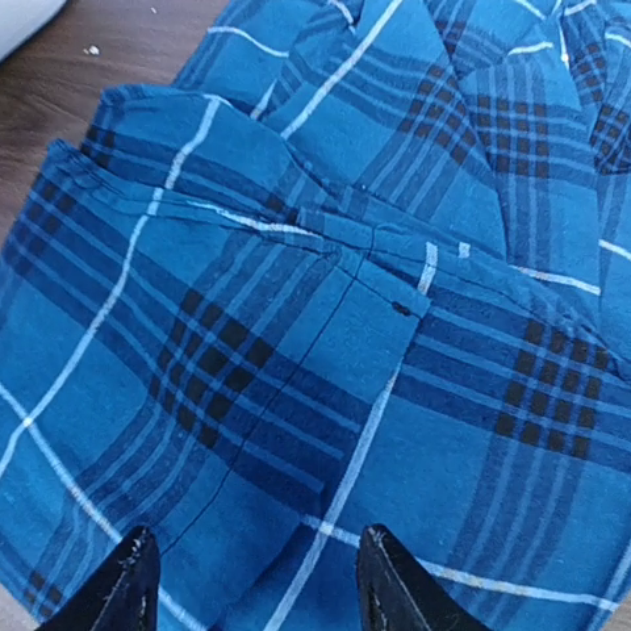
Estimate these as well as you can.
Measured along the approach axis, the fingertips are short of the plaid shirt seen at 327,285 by 6.6 centimetres.
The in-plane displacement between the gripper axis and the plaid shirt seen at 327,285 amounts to 2.2 centimetres to the right and 4.0 centimetres up.
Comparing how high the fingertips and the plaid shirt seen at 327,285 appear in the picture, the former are lower.
